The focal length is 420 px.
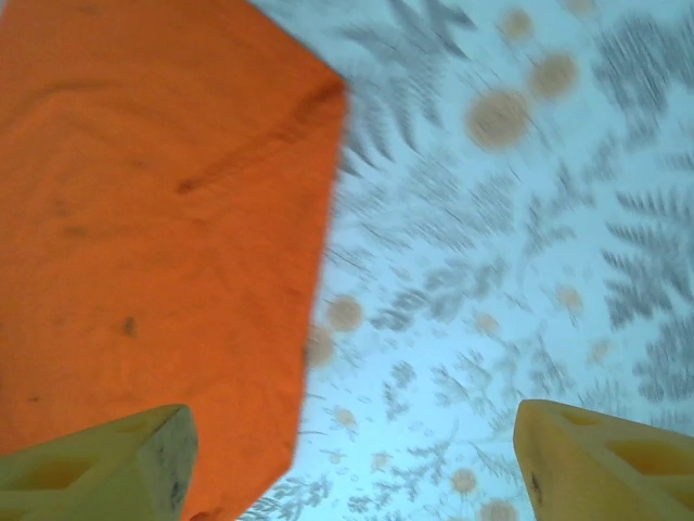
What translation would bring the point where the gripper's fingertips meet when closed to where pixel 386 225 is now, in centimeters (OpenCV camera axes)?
(2.5, -6.1, 21.5)

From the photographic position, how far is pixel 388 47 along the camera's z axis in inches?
11.20

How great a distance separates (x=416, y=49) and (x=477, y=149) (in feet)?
0.255

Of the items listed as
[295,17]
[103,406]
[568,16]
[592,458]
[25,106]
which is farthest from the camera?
[103,406]

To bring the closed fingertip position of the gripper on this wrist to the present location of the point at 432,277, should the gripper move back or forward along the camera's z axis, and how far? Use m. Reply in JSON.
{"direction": "forward", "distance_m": 0.215}

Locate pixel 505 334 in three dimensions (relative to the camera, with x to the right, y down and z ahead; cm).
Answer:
(11.2, 5.4, 30.4)

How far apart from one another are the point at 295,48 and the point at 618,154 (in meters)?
0.227

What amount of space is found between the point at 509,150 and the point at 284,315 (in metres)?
0.205

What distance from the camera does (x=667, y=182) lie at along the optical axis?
262 millimetres

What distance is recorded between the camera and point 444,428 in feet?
1.078

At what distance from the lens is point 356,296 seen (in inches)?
12.77

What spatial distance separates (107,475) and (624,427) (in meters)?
0.086

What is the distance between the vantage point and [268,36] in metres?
0.301

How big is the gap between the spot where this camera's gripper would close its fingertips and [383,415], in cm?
26.2

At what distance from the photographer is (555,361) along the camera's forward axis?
29.9 cm

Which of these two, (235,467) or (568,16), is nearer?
(568,16)

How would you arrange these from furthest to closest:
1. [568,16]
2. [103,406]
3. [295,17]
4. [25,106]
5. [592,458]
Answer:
1. [103,406]
2. [25,106]
3. [295,17]
4. [568,16]
5. [592,458]

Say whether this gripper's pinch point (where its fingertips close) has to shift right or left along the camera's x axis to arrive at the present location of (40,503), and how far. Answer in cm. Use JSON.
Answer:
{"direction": "left", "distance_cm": 4.4}

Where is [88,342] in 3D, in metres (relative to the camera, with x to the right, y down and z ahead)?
(-0.244, 0.077, 0.391)

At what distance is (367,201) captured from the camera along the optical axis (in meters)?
0.308

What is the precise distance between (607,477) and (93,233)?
1.322 feet

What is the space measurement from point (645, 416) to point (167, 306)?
1.233ft

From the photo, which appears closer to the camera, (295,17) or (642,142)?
(642,142)

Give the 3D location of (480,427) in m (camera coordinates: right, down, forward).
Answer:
(0.100, 0.127, 0.322)

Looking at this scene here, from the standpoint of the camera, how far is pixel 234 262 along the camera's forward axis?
1.111 ft

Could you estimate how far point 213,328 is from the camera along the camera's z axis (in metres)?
0.356

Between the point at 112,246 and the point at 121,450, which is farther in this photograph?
the point at 112,246
